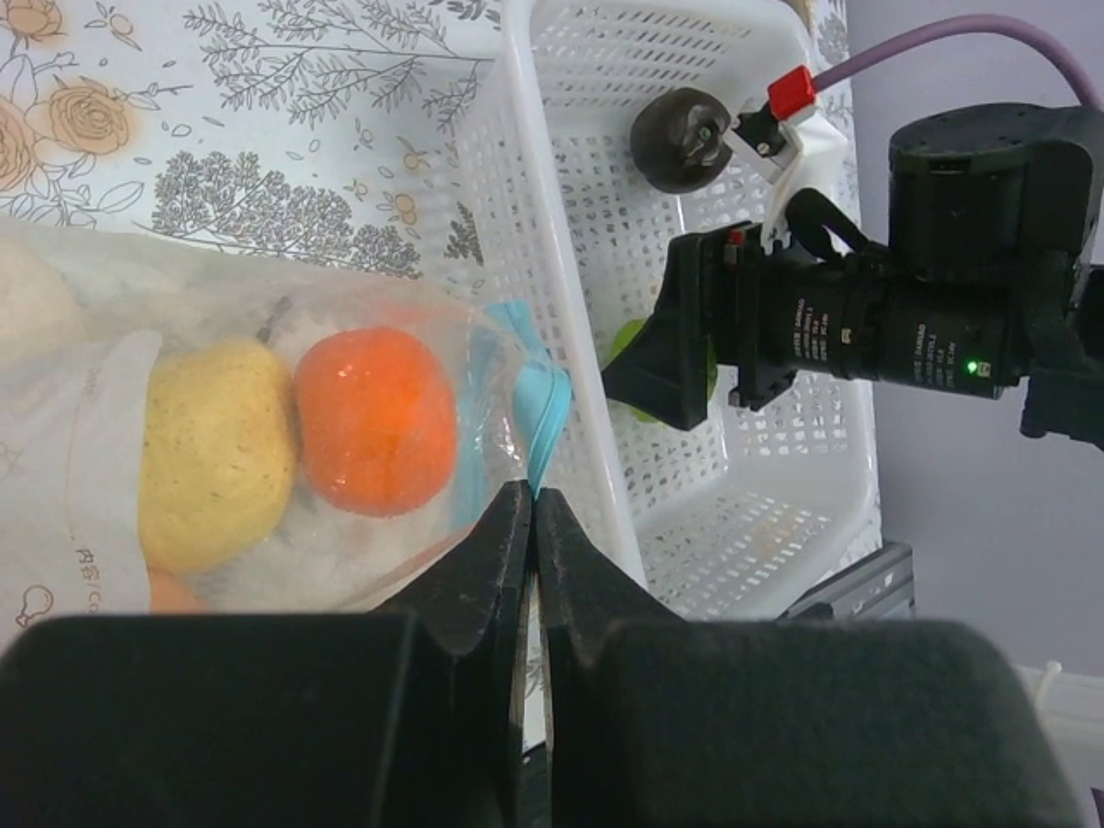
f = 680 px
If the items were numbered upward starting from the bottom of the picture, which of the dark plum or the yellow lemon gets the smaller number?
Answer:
the yellow lemon
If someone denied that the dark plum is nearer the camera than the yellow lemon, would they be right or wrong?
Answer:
right
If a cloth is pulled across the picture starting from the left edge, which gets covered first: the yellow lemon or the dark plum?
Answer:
the yellow lemon
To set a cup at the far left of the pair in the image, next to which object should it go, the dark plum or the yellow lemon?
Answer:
the yellow lemon
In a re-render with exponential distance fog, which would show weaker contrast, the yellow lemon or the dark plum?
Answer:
the dark plum
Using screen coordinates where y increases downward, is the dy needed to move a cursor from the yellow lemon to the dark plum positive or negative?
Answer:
negative
